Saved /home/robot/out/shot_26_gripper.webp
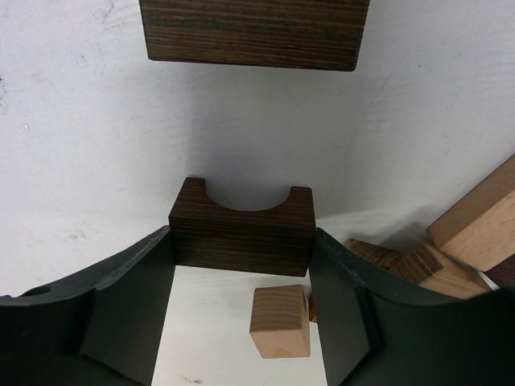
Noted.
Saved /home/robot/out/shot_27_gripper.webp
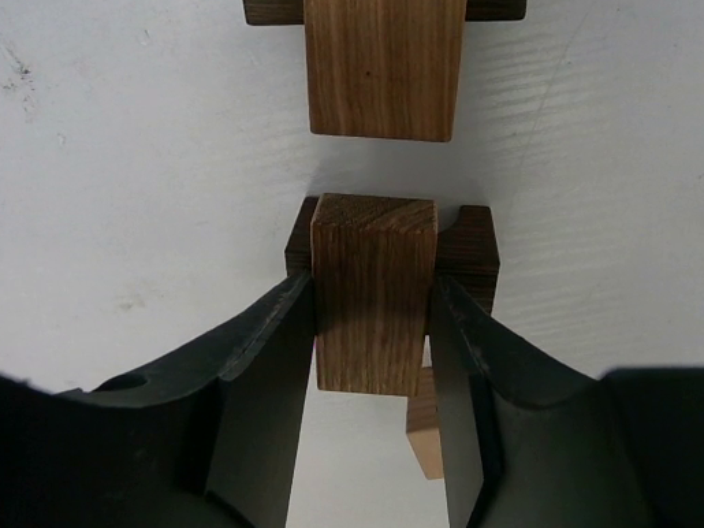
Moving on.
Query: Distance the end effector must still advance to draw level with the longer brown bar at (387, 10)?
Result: 0.011 m
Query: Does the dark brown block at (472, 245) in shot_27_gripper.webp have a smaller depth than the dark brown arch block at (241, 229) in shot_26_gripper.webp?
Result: nope
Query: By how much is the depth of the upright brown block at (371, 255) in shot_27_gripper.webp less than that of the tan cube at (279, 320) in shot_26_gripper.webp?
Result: 0.045 m
